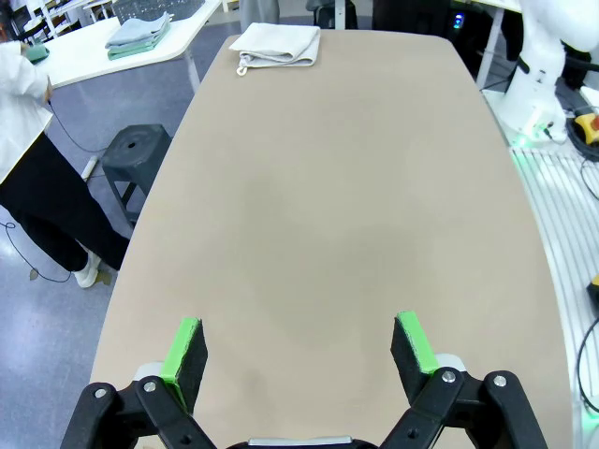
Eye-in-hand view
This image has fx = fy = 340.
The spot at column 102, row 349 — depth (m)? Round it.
0.36m
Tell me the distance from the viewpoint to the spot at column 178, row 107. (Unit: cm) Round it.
215cm
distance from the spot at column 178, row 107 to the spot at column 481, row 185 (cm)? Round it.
216cm
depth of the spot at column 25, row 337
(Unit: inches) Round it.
50in
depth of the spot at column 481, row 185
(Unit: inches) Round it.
18in
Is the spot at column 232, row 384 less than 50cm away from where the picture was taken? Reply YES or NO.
YES
